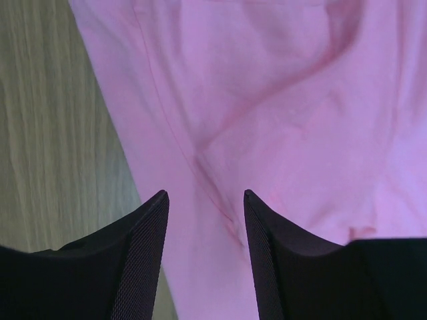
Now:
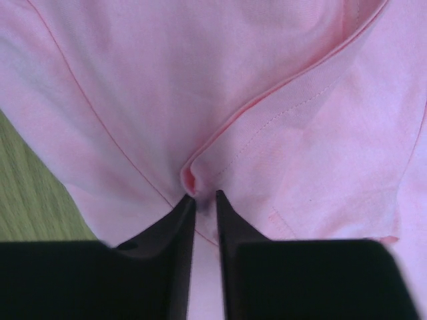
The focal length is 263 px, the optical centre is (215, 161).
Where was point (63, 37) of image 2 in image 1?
[153, 48]
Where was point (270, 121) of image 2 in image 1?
[281, 119]
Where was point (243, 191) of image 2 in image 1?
[257, 170]
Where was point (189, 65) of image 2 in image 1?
[229, 74]
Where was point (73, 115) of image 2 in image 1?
[147, 98]
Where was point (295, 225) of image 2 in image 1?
[296, 208]
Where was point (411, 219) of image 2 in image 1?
[392, 217]
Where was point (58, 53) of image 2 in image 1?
[148, 57]
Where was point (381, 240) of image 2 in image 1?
[367, 232]
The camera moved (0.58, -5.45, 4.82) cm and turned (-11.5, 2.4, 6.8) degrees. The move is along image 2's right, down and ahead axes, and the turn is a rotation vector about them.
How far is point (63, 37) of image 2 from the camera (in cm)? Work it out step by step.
Match in image 1: (153, 48)
Lens distortion: small
Without the rotation = (153, 48) rotated by (11.5, -2.4, -6.8) degrees = (115, -13)
Disparity in x = 115 − 63 = 52 px
Pixels from centre = 115 − 215 = -100 px
Depth = (focal length × move right − pixels from centre × move ahead) ÷ disparity = (263 × 0.58 − (-100) × 4.82) ÷ 52 = (152.54 − (-482)) ÷ 52 = 634.54 ÷ 52 = 12.2 cm
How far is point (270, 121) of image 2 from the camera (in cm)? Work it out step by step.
Match in image 1: (281, 119)
Lens distortion: small
Without the rotation = (281, 119) rotated by (11.5, -2.4, -6.8) degrees = (264, 56)
Disparity in y = 56 − 121 = -65 px
Pixels from centre = 56 − 161 = -105 px
Depth = (focal length × move down − pixels from centre × move ahead) ÷ disparity = (263 × (-5.45) − (-105) × 4.82) ÷ (-65) = (-1433.35 − (-506.1)) ÷ (-65) = -927.25 ÷ (-65) = 14.3 cm
